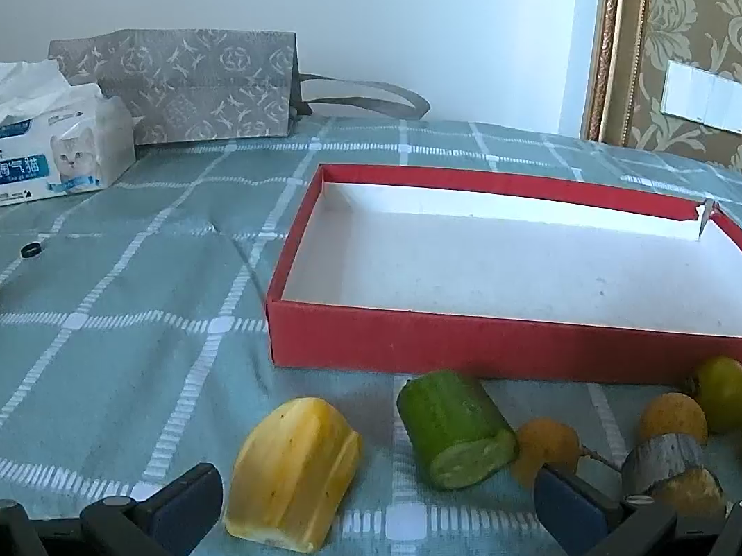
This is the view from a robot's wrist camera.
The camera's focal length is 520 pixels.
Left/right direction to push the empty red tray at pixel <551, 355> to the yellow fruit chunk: left.
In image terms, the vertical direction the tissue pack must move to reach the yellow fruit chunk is down.
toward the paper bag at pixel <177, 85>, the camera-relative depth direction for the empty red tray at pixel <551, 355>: farther
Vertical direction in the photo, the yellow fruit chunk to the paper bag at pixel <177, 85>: up.
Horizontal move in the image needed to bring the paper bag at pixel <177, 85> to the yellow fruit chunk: right.
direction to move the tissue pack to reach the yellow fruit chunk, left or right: right
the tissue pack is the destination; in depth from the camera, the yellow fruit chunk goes farther
